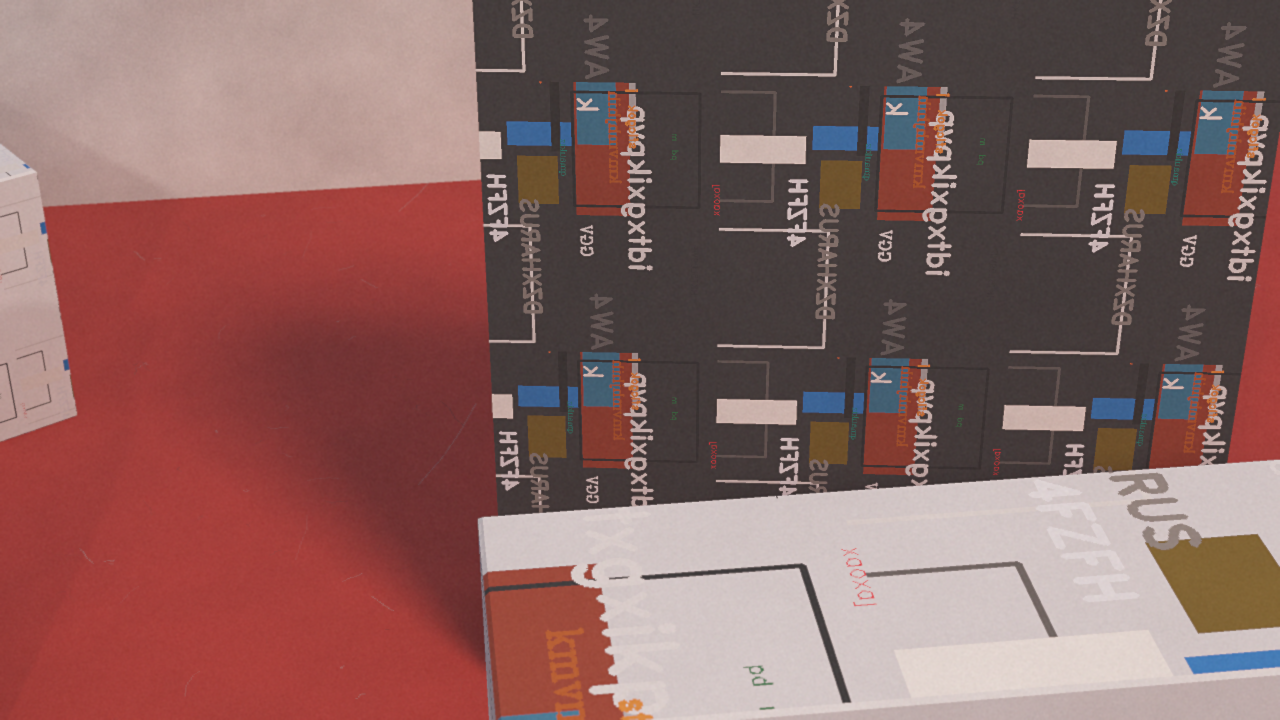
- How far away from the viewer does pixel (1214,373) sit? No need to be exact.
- 56 cm
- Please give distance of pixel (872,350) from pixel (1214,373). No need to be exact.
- 9 cm
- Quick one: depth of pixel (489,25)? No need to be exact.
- 52 cm
